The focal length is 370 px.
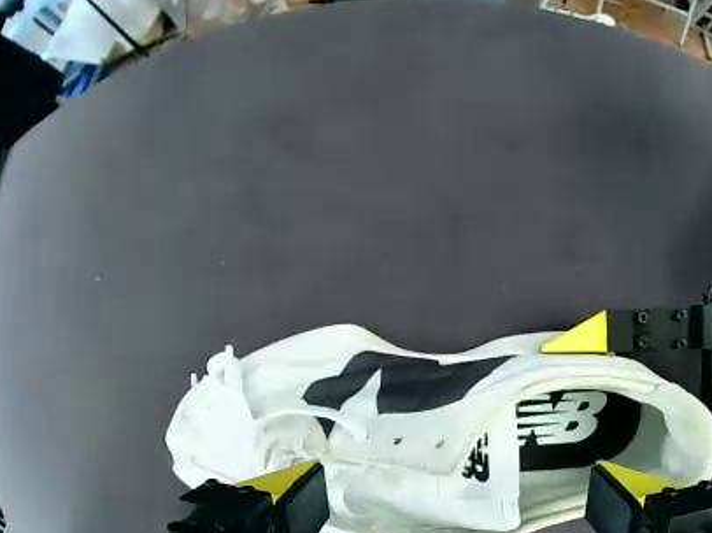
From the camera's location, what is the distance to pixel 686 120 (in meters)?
0.202

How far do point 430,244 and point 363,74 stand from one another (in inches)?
5.83

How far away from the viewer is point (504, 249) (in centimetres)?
21.6

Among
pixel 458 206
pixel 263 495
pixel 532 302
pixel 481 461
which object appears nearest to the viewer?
pixel 263 495

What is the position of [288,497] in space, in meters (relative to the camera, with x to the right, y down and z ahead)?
(-0.022, 0.059, 0.085)

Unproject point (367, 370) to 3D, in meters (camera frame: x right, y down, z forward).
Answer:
(0.004, 0.048, 0.167)

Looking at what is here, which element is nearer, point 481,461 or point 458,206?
point 481,461

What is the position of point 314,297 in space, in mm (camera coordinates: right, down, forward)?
(-27, 19, 238)

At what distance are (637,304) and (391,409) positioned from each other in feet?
0.597

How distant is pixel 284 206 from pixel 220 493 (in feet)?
0.655

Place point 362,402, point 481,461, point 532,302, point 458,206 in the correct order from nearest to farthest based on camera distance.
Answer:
1. point 481,461
2. point 362,402
3. point 532,302
4. point 458,206

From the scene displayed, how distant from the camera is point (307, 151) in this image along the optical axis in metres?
0.258

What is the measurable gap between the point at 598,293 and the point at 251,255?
23.4cm

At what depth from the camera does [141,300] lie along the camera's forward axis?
273 mm

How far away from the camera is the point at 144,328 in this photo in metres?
0.269

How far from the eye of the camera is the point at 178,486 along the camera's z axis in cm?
24.3

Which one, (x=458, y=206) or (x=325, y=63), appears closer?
(x=458, y=206)

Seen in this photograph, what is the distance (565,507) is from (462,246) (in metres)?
0.160

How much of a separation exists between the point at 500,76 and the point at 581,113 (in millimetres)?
66

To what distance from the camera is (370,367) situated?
16.9 centimetres

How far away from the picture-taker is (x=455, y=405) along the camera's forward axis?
0.121 m

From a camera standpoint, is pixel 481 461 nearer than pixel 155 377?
Yes

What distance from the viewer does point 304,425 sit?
0.502 feet
